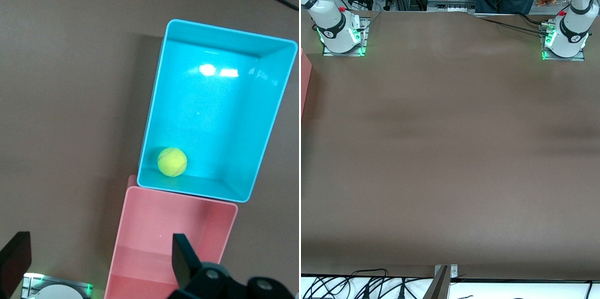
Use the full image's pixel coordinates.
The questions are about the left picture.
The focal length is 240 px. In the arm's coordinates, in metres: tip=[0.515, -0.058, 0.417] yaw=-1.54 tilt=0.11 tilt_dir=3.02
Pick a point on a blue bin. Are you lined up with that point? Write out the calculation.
Blue bin: at (271, 118)
Where the gripper would land: (116, 137)
Offset right in the picture ~ 0.307 m
Offset up in the picture ~ 0.052 m
Picture right, in the arm's axes = (cos(yaw), sin(yaw)) = (cos(-1.54), sin(-1.54)) = (0.031, -1.000)
Picture up, in the arm's axes = (-sin(yaw), cos(yaw)) = (1.000, 0.031)
Move = offset right * picture right + offset up * picture up = 0.307 * (0.031, -1.000) + 0.052 * (1.000, 0.031) = (0.062, -0.305) m
Target = tip + move = (0.515, -0.058) + (0.062, -0.305) = (0.577, -0.363) m
Length of the move = sqrt(0.062**2 + (-0.305)**2) = 0.311 m
Lined up (within 0.02 m)? 0.311 >= 0.02, so no
